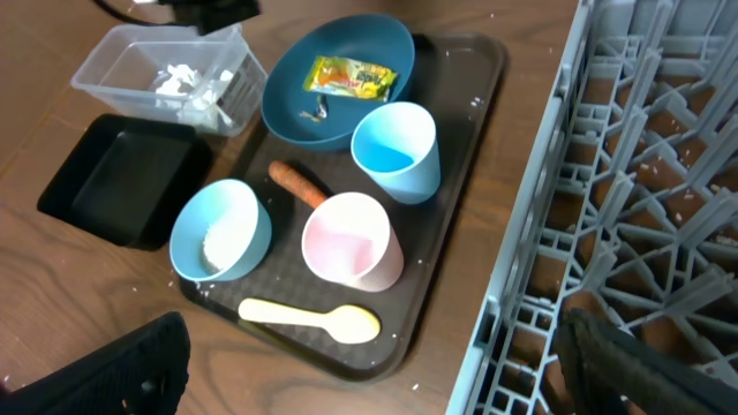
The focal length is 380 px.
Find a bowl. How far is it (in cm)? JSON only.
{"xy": [226, 202], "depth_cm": 44.8}
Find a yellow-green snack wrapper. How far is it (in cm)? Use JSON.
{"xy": [341, 76], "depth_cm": 47.2}
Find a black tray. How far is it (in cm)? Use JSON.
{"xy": [459, 61], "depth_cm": 44.8}
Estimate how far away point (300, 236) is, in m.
0.42
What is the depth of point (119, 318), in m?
0.47
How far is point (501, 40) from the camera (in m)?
0.44
